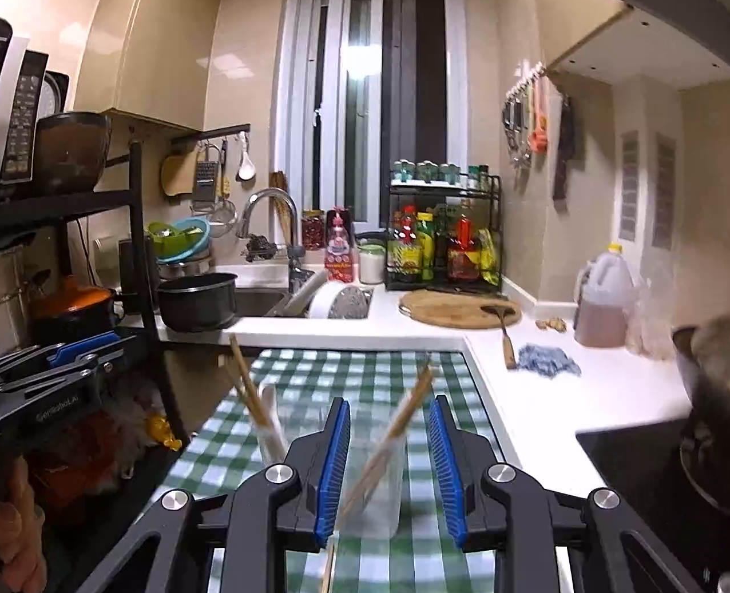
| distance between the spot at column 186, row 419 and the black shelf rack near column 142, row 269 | 0.472m |
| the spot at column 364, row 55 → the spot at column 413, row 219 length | 0.792m |
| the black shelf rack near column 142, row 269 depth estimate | 0.780m |
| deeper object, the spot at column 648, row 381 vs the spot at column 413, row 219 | the spot at column 413, row 219 |
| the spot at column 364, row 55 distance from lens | 1.241m |
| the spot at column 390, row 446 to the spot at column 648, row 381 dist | 0.598m |
